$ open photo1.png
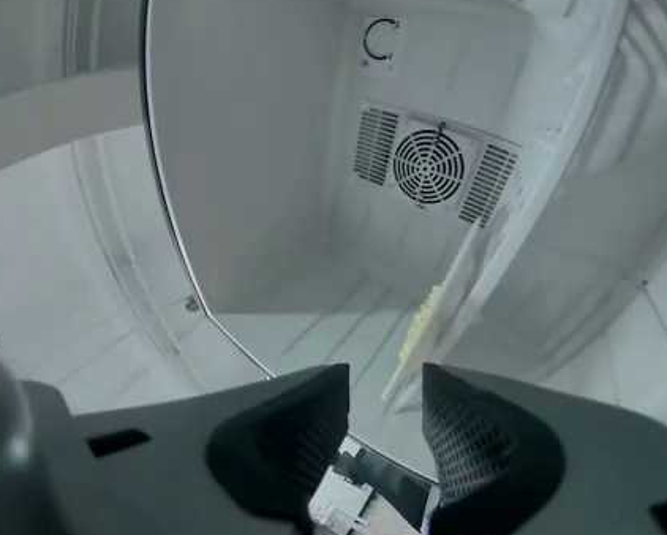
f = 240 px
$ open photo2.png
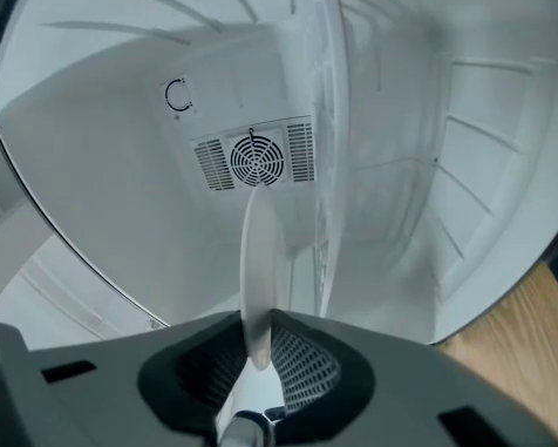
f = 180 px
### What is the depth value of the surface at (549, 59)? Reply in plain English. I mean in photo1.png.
It's about 0.104 m away.

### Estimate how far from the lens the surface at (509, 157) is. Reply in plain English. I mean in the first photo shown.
Roughly 0.173 m.

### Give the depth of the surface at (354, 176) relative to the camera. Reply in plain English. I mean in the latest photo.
Depth: 0.264 m.

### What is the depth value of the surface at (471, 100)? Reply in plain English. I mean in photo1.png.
That's 0.168 m.

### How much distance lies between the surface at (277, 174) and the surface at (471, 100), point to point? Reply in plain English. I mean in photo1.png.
Approximately 0.216 m.

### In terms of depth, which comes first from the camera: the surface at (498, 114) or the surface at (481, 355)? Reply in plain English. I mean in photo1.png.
That's the surface at (498, 114).

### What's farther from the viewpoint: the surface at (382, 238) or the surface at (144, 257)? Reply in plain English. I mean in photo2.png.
Farther: the surface at (382, 238)

